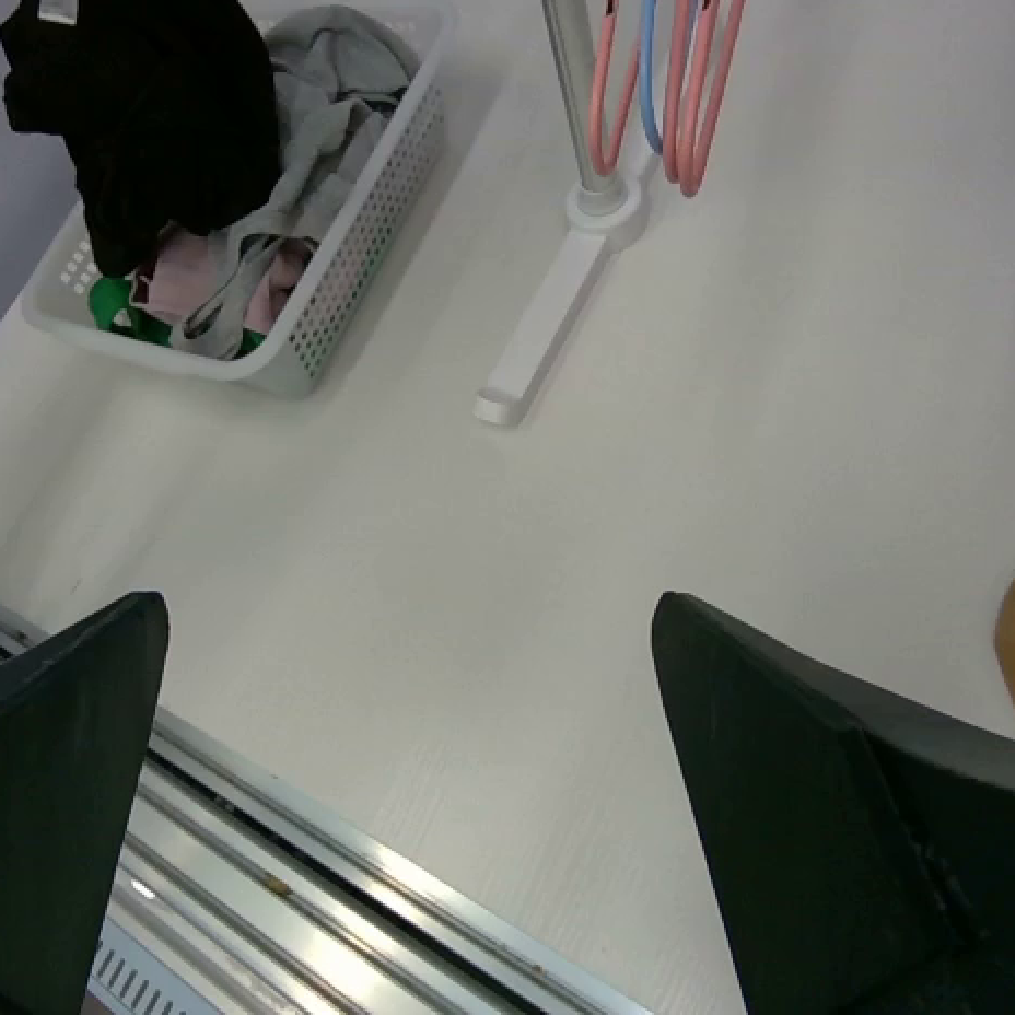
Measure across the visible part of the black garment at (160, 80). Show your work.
Physical span ≈ 15.4 cm
Endpoints: (49, 133), (257, 35)
Span in pixels = sqrt((257 - 49)^2 + (133 - 35)^2) = 230 px
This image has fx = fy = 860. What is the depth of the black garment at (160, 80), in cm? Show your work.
Distance = focal length * physical span / span in pixels = 860 * 15.4 / 230 = 57.6 cm
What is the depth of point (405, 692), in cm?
54.0
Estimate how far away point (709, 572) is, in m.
0.504
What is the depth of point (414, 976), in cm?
47.2
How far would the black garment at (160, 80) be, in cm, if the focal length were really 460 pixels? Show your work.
Distance = focal length * physical span / span in pixels = 460 * 15.4 / 230 = 30.8 cm
